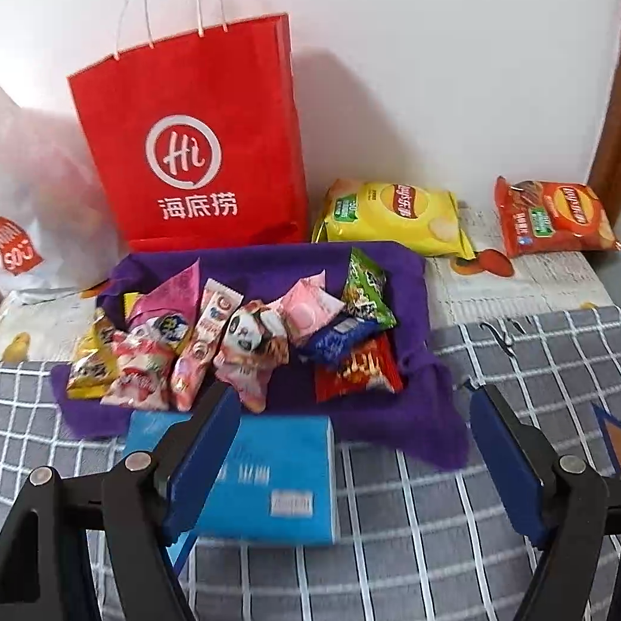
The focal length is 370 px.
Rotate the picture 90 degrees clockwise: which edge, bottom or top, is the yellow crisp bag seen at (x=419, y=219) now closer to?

bottom

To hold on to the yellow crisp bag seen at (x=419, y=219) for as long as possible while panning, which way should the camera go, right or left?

right

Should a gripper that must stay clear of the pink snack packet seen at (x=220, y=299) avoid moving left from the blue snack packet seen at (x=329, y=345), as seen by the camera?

yes

